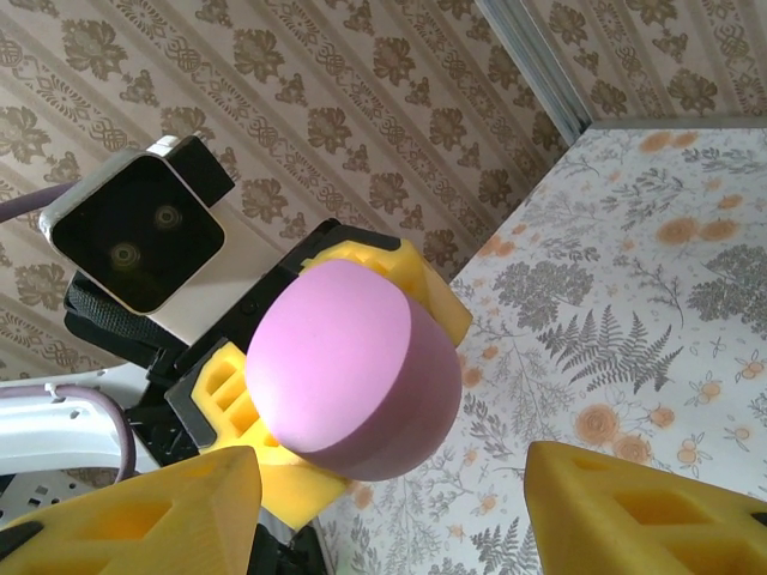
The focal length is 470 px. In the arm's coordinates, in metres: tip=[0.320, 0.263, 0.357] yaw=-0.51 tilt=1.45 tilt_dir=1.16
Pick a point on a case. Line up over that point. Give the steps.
Case: pixel (354, 365)
Where the gripper would land: (392, 465)
Error right in the picture ≈ 0.005 m, ignoring height (the point only appears left of the landing spot because of the viewpoint)
Error up in the picture ≈ 0.009 m
Picture right, in the arm's axes = (cos(yaw), sin(yaw)) = (cos(-0.51), sin(-0.51)) = (0.873, -0.488)
Picture up, in the arm's axes = (-sin(yaw), cos(yaw)) = (0.488, 0.873)
Move = error right × picture right + error up × picture up = 0.005 × (0.873, -0.488) + 0.009 × (0.488, 0.873) = (0.009, 0.005) m
Goal = tip + move = (0.320, 0.263) + (0.009, 0.005) = (0.329, 0.268) m
Length of the move = √(0.009² + 0.005²) = 0.010 m
Lined up before the move (within 0.02 m)? 0.010 < 0.02, so yes
